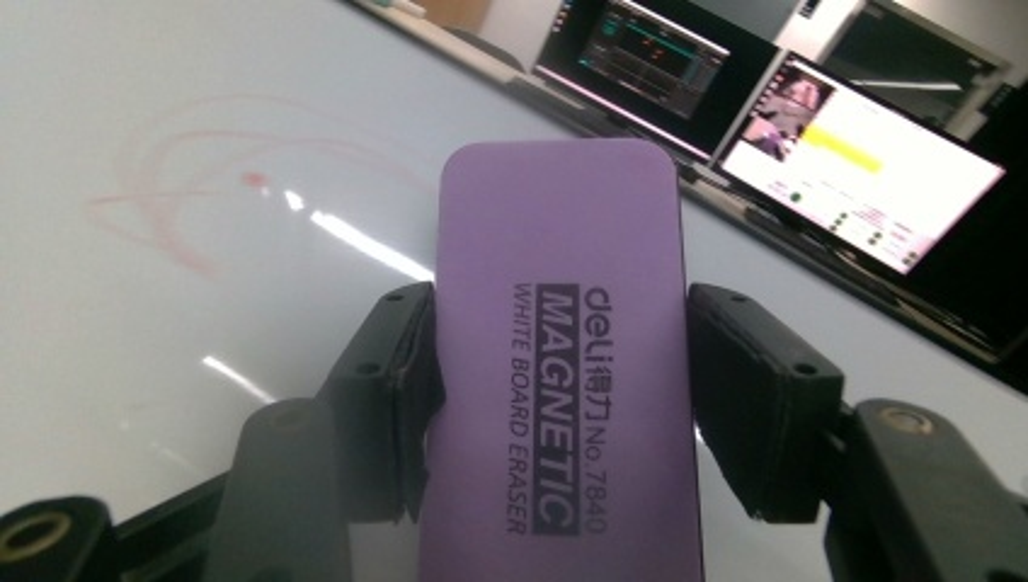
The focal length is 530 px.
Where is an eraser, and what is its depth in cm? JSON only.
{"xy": [561, 503], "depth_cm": 8.8}
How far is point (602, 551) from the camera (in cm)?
8.6
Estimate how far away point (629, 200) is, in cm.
9.6
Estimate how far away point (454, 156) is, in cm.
9.8
